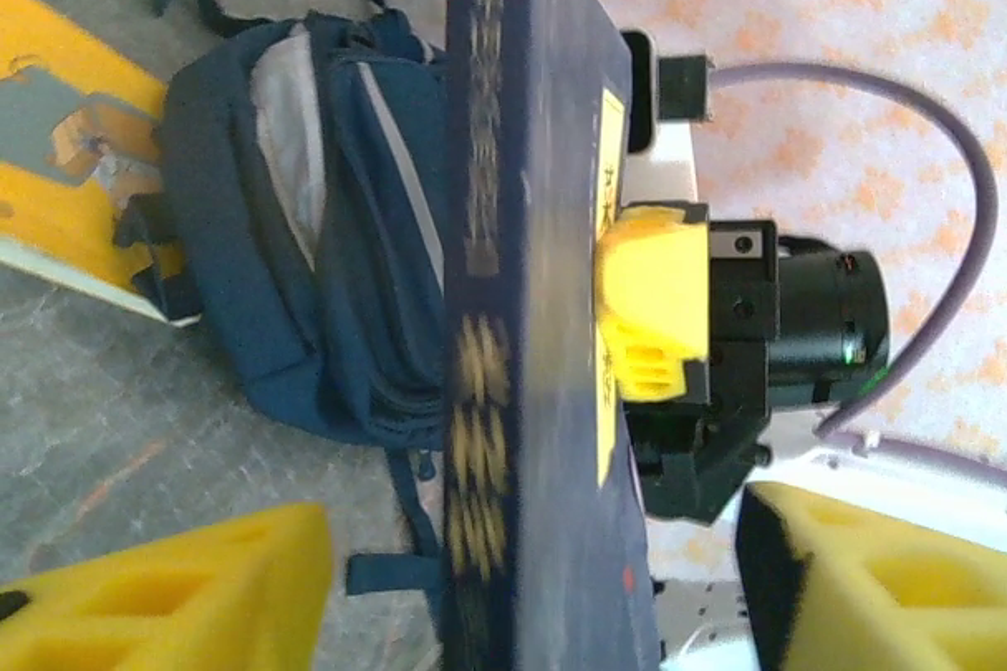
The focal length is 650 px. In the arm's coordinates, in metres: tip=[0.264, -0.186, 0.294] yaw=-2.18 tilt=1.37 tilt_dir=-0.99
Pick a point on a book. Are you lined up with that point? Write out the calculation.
Book: at (78, 106)
Where the gripper would land, going straight down: left of the image
Gap right in the image ≈ -0.020 m, after correcting for the viewing angle (in raw pixels, the point is right of the landing spot)
Gap up in the image ≈ 0.253 m
Image right, in the arm's axes = (cos(yaw), sin(yaw)) = (cos(-2.18), sin(-2.18)) = (-0.572, -0.820)
Image up, in the arm's axes = (-sin(yaw), cos(yaw)) = (0.820, -0.572)
Move = gap right × image right + gap up × image up = -0.020 × (-0.572, -0.820) + 0.253 × (0.820, -0.572) = (0.219, -0.128) m
New position = tip + move = (0.264, -0.186) + (0.219, -0.128) = (0.483, -0.314) m
Distance to move = √(0.219² + (-0.128)²) = 0.254 m
Lined up (within 0.02 m)? 0.254 ≥ 0.02, so no
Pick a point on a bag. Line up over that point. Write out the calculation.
Bag: at (303, 131)
Where the gripper would land, going straight down: left of the image
Gap right in the image ≈ 0.057 m
Gap up in the image ≈ 0.266 m
Image right, in the arm's axes = (cos(yaw), sin(yaw)) = (cos(-2.18), sin(-2.18)) = (-0.572, -0.820)
Image up, in the arm's axes = (-sin(yaw), cos(yaw)) = (0.820, -0.572)
Move = gap right × image right + gap up × image up = 0.057 × (-0.572, -0.820) + 0.266 × (0.820, -0.572) = (0.186, -0.199) m
New position = tip + move = (0.264, -0.186) + (0.186, -0.199) = (0.450, -0.385) m
Distance to move = √(0.186² + (-0.199)²) = 0.272 m
Lined up already (within 0.02 m)? 0.272 ≥ 0.02, so no
